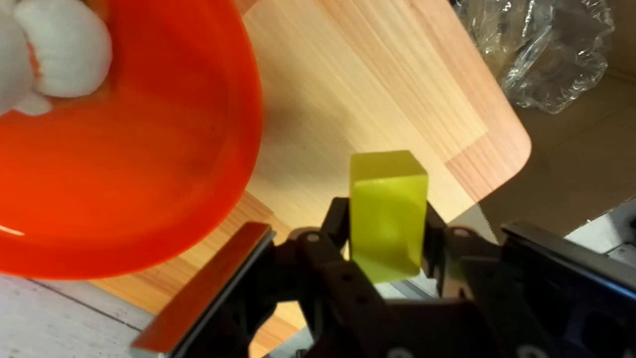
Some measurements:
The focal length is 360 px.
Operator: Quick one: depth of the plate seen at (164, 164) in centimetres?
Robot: Approximately 18.6 centimeters
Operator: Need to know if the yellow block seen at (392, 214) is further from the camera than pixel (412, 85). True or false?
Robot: False
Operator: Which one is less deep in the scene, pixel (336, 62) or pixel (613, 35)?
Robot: Pixel (336, 62)
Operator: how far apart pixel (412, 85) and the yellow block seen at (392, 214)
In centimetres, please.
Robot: Approximately 8.7 centimeters
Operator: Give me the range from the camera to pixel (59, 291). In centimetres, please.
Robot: Approximately 18.4 centimeters
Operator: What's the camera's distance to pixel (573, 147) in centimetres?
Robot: Approximately 61.4 centimeters
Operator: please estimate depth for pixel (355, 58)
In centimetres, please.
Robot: Approximately 18.0 centimeters
